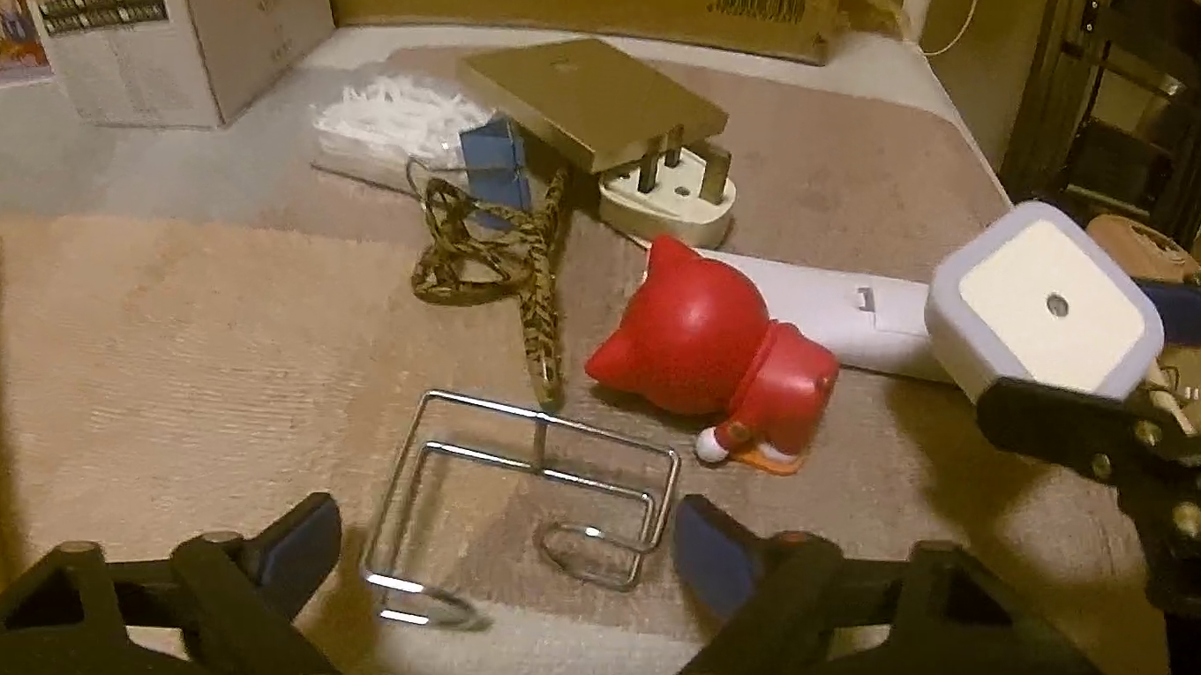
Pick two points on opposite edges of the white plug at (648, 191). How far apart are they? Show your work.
True size ≈ 5.2 cm
Edges: (599, 185), (735, 204)
Size in the image = √((735 - 599)² + (204 - 185)²) = 137 px
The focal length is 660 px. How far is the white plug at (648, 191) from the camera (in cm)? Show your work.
Depth = focal length · true size / size in the image = 660 · 5.2 / 137 = 25.1 cm
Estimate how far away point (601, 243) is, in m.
0.25
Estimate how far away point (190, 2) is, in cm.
25.8
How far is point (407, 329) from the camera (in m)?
0.22
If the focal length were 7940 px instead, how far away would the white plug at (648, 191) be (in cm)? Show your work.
Depth = focal length · true size / size in the image = 7940 · 5.2 / 137 = 301.4 cm
